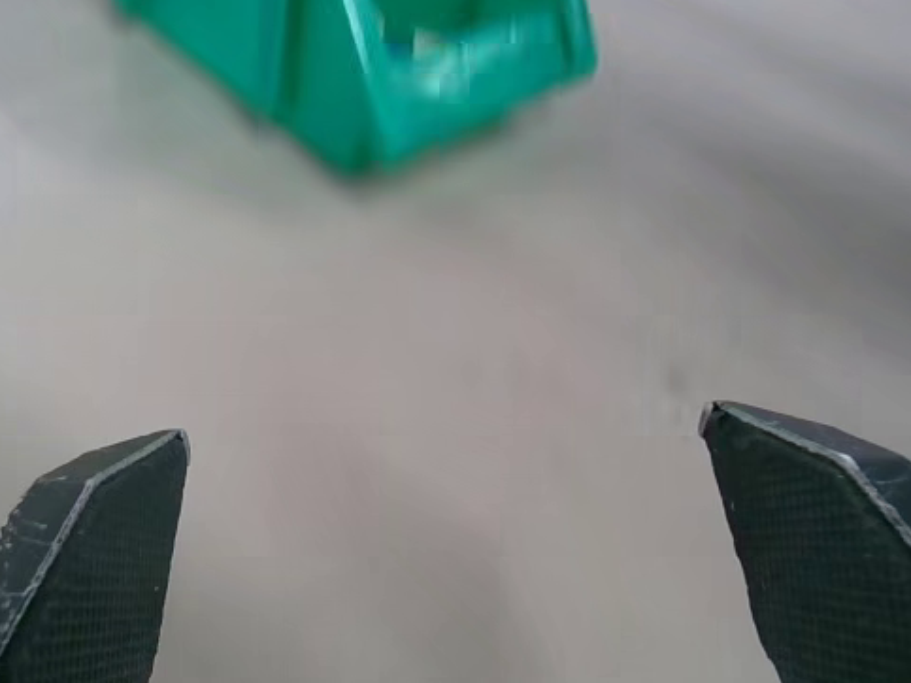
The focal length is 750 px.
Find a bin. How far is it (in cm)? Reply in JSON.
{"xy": [381, 55], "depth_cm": 21.8}
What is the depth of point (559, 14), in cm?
27.3
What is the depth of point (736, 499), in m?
0.092
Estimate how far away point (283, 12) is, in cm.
22.7
